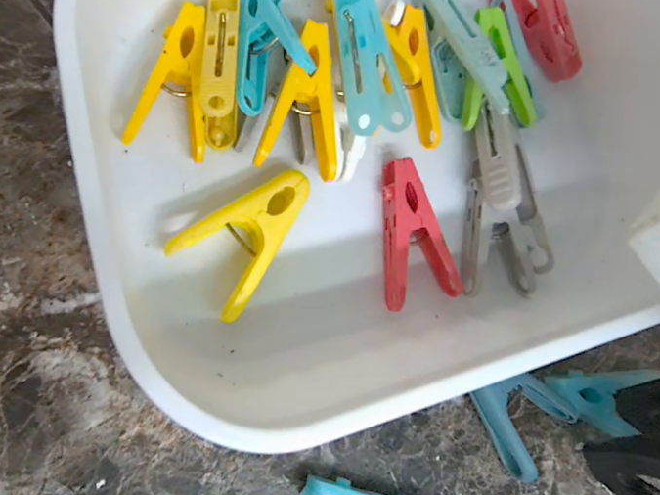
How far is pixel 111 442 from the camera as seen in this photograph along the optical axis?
0.743 feet

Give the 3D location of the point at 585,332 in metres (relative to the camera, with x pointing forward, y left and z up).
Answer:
(0.220, -0.081, -0.024)

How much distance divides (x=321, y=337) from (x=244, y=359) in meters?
0.030

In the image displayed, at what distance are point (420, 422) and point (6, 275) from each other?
0.536ft

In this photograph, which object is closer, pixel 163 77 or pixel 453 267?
pixel 163 77

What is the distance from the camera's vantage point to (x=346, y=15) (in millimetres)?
237

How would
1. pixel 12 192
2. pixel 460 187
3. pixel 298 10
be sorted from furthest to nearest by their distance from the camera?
1. pixel 460 187
2. pixel 298 10
3. pixel 12 192

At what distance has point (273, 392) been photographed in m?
0.223

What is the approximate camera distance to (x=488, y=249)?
11.20 inches

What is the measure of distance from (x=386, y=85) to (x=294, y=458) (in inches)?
5.29

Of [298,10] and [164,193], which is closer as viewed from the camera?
[164,193]

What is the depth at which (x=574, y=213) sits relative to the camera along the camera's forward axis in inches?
11.96

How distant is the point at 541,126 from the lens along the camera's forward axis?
0.994 feet

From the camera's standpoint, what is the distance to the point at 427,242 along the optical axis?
0.268 m

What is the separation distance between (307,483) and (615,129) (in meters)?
0.200

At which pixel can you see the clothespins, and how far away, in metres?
(373, 67), 0.234 metres

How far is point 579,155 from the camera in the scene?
30.9cm

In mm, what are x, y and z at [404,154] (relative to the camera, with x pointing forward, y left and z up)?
(276, -30, 38)
